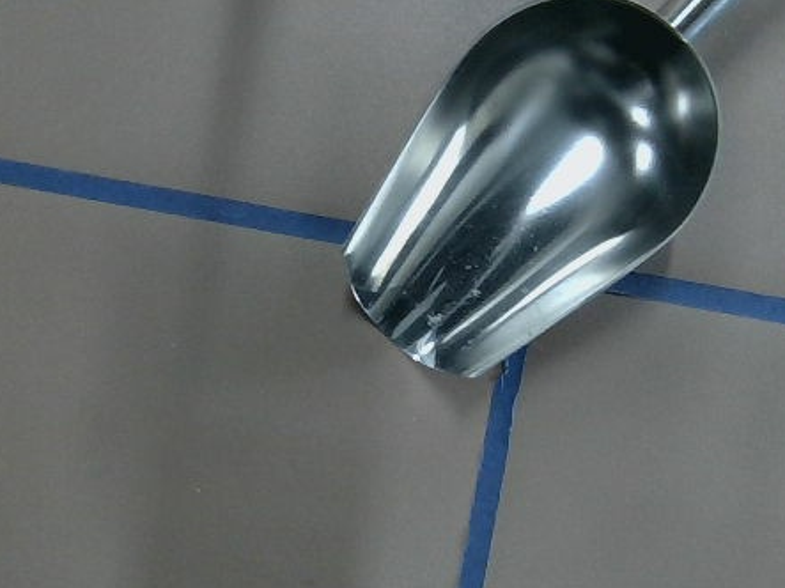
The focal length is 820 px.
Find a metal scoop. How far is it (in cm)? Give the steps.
Location: (557, 162)
Endpoints: (491, 30), (708, 175)
Size in pixels = sqrt((708 - 491)**2 + (175 - 30)**2) = 261 px
Real size ~ 9.0 cm
Distance from the camera = focal length * real size / size in pixels = 820 * 9.0 / 261 = 28.3 cm
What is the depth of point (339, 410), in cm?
32.5
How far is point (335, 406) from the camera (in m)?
0.33
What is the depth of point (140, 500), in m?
0.33
